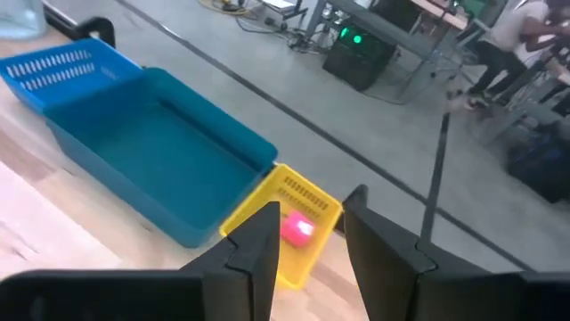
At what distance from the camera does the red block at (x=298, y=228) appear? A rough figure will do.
The camera is 16 in from the red block at (x=298, y=228).
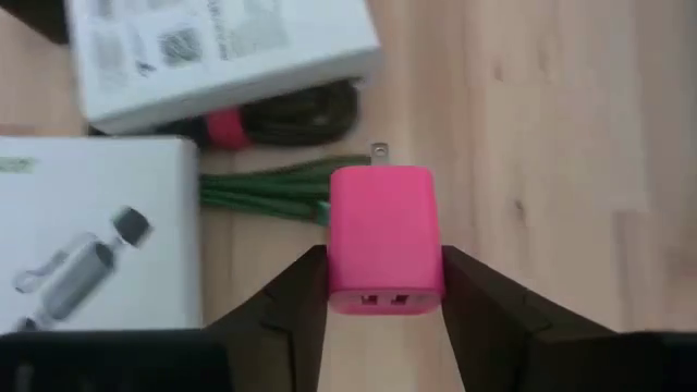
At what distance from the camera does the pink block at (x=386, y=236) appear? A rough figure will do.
The camera is 4 in from the pink block at (x=386, y=236).
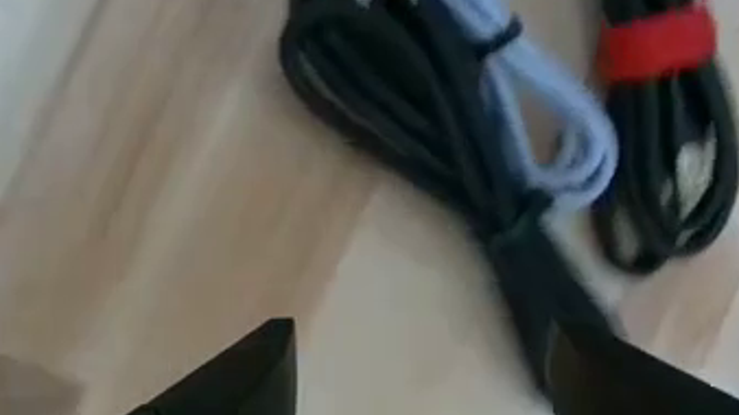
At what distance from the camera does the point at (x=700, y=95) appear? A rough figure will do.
The camera is 8 in from the point at (x=700, y=95).
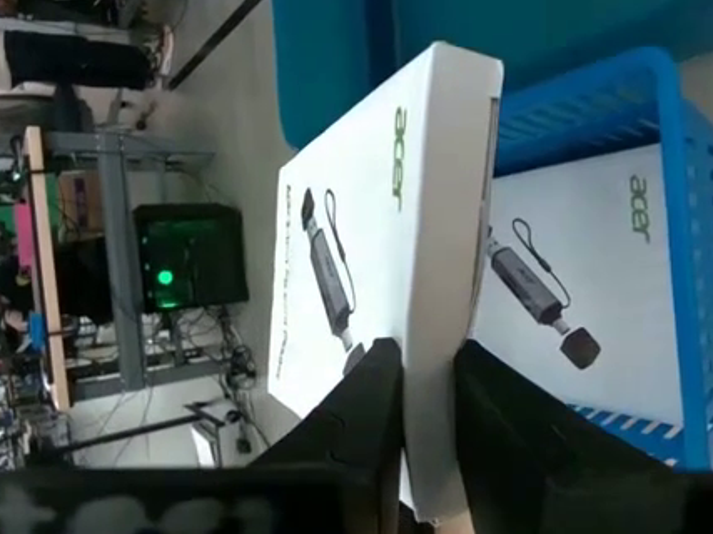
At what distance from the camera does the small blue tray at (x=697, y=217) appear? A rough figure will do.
The camera is 5 in from the small blue tray at (x=697, y=217).
